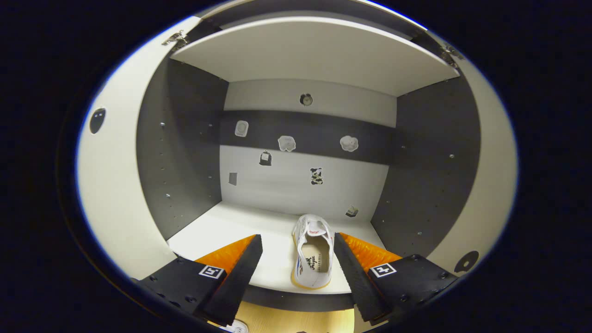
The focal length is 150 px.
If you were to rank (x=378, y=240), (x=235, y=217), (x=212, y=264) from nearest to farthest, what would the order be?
(x=212, y=264) → (x=378, y=240) → (x=235, y=217)

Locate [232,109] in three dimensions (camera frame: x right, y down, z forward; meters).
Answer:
(-0.186, -0.199, 0.366)

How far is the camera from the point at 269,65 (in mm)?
244

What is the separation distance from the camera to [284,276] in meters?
0.196

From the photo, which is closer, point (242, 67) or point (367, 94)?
point (242, 67)

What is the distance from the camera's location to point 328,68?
0.792 feet

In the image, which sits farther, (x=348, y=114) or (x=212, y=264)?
(x=348, y=114)

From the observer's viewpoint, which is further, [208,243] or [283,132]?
[283,132]

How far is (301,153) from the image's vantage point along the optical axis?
1.245 feet

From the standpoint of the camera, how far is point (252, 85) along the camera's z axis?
342 millimetres

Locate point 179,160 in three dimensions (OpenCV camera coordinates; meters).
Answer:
(-0.253, -0.025, 0.243)

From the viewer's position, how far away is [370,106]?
322mm

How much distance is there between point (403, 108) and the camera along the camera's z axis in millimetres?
274

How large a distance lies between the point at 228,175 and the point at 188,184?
0.151 m

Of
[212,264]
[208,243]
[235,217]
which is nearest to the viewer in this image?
[212,264]

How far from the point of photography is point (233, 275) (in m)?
0.065

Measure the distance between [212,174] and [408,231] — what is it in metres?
0.518

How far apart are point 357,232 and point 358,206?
0.089m

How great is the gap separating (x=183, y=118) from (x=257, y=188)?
29.9 centimetres

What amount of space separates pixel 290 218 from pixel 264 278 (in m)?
0.230

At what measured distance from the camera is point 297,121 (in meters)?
0.359

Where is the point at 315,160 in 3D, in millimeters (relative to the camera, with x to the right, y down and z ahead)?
(50, -28, 380)

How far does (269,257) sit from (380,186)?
1.162 feet
